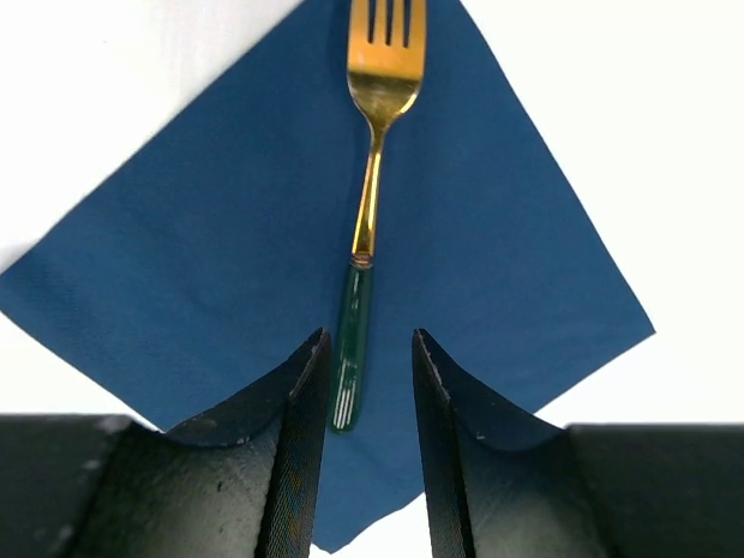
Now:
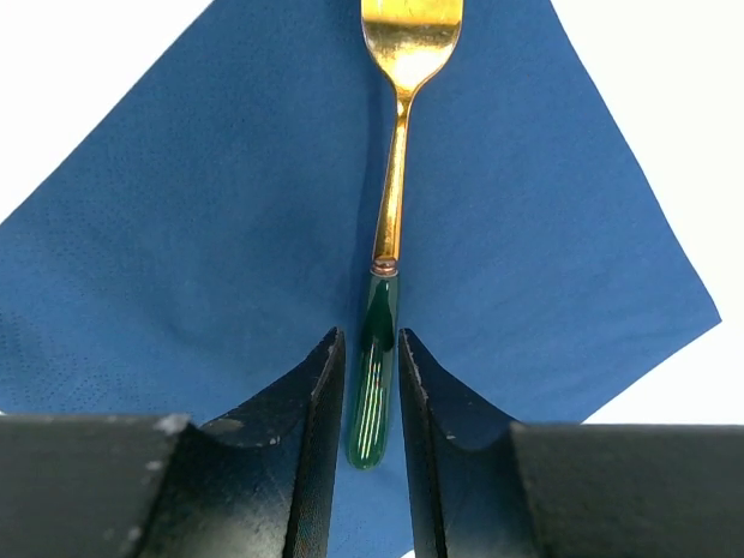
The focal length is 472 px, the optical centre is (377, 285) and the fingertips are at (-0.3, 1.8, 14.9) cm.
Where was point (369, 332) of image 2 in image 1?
[346, 312]
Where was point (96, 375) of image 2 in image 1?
[129, 332]
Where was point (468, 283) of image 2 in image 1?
[432, 280]
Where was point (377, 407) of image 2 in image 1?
[351, 382]
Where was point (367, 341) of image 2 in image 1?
[344, 320]
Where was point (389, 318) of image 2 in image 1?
[364, 303]
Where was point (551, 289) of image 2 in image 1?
[503, 292]
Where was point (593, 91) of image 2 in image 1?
[535, 134]
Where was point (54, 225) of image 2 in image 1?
[113, 210]
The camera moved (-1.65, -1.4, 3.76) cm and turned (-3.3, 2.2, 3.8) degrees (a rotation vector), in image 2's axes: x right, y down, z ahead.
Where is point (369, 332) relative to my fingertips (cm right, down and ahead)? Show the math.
Match in image 1: (346, 312)
Lens distortion: small
Without the rotation = (346, 312) rotated by (3.3, -2.2, -3.8) degrees = (329, 287)
Disparity in y = 287 - 332 = -45 px
Pixels from centre = 287 - 285 = 2 px
Depth = (focal length × move down - pixels from centre × move ahead) / disparity = (472 × (-1.4) - 2 × 3.76) / (-45) = (-660.8 - 7.52) / (-45) = -668.32 / (-45) = 14.9 cm
Right of the camera = (x - centre x) × depth / focal length = (369 - 377) × 14.9 / 472 = -0.3 cm
Down from the camera = (y - centre y) × depth / focal length = (332 - 285) × 14.9 / 472 = 1.5 cm
Offset = (right, down, depth) - fingertips = (-0.3, 1.5, 14.9) - (-0.3, 1.8, 14.9) = (0.0, -0.3, 0.0) cm
Between the fingers? yes
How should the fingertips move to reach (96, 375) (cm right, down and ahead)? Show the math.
Match in image 1: (129, 332)
Lens distortion: small
Without the rotation = (129, 332) rotated by (3.3, -2.2, -3.8) degrees = (110, 323)
Disparity in y = 323 - 375 = -52 px
Pixels from centre = 323 - 285 = 38 px
Depth = (focal length × move down - pixels from centre × move ahead) / disparity = (472 × (-1.4) - 38 × 3.76) / (-52) = (-660.8 - 142.88) / (-52) = -803.68 / (-52) = 15.5 cm
Right of the camera = (x - centre x) × depth / focal length = (96 - 377) × 15.5 / 472 = -9.2 cm
Down from the camera = (y - centre y) × depth / focal length = (375 - 285) × 15.5 / 472 = 3.0 cm
Offset = (right, down, depth) - fingertips = (-9.2, 3.0, 15.5) - (-0.3, 1.8, 14.9) = (-8.9, 1.2, 0.6) cm
Between the fingers? no
